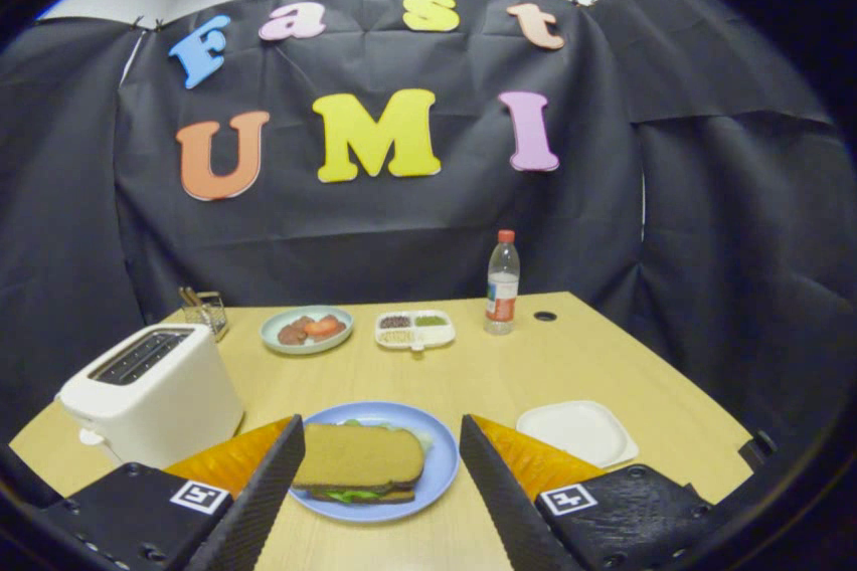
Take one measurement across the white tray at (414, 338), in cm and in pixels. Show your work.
True span: about 16.4 cm
Edges: (374, 330), (455, 330)
Apparent span = 455 - 374 = 81 px
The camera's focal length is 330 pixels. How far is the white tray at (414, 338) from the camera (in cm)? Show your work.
Distance from the camera = focal length * true span / apparent span = 330 * 16.4 / 81 = 66.8 cm
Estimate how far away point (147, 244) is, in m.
0.861
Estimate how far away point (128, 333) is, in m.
0.831
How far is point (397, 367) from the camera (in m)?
0.544
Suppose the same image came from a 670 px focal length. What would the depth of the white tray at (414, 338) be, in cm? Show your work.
Distance from the camera = focal length * true span / apparent span = 670 * 16.4 / 81 = 135.7 cm
